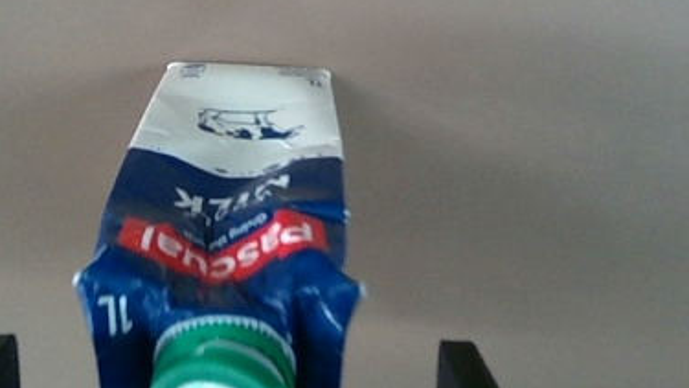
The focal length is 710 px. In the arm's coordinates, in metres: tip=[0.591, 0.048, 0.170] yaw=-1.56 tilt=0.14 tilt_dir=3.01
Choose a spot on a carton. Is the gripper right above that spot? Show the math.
Carton: at (223, 205)
Spot straight below the gripper: (235, 357)
Error right in the image ≈ -0.006 m
Error up in the image ≈ 0.023 m
Image right, in the arm's axes = (cos(yaw), sin(yaw)) = (cos(-1.56), sin(-1.56)) = (0.011, -1.000)
Image up, in the arm's axes = (-sin(yaw), cos(yaw)) = (1.000, 0.011)
Move = error right * image right + error up * image up = -0.006 * (0.011, -1.000) + 0.023 * (1.000, 0.011) = (0.023, 0.006) m
Goal = tip + move = (0.591, 0.048) + (0.023, 0.006) = (0.614, 0.054) m
Distance to move = sqrt(0.023^2 + 0.006^2) = 0.024 m
Lined up (within 0.02 m)? 0.024 >= 0.02, so no
